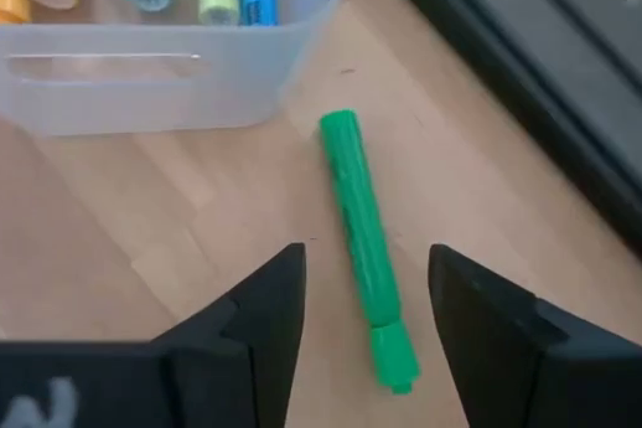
**Question:** What 3D move in camera directions (left/right, up/down, forward/back) takes the blue marker at [257, 16] to the position of the green marker at [392, 346]?
**Answer:** right: 5.8 cm, down: 14.2 cm, back: 1.7 cm

**Question:** I'm curious, is the green marker at [392, 346] wider than 3 cm?
**Answer:** nope

